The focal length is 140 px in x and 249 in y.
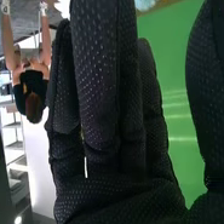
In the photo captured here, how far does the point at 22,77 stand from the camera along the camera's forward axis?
6.477 feet

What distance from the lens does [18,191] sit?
4153 mm

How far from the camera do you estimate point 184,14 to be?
1003 millimetres

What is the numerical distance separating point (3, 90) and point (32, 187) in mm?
2352

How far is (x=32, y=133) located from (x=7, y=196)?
3119 millimetres

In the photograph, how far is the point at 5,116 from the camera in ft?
14.534

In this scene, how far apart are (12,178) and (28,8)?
3473 millimetres

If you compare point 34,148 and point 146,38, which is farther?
point 34,148

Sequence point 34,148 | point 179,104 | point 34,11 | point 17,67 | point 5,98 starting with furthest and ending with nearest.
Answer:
point 5,98
point 34,148
point 34,11
point 17,67
point 179,104

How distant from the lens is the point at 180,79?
3.485ft

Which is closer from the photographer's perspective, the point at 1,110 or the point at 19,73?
the point at 19,73

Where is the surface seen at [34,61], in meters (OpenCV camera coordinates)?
(-1.144, -0.424, 2.014)

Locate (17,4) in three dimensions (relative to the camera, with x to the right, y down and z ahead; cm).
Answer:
(-158.8, -102.1, 226.9)

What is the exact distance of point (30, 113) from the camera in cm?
198.2

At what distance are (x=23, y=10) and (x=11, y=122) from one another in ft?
9.229

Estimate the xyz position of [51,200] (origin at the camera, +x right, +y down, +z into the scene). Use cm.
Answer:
(-146.9, 120.7, 337.5)

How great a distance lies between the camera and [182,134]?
110.6cm

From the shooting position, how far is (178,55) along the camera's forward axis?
1.050m

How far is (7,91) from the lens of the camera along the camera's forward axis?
4479 millimetres

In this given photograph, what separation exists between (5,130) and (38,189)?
191.7cm

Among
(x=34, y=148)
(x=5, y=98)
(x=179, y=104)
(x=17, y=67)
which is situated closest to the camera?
(x=179, y=104)

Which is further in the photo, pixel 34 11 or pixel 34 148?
pixel 34 148

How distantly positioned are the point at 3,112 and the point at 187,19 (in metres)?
5.353
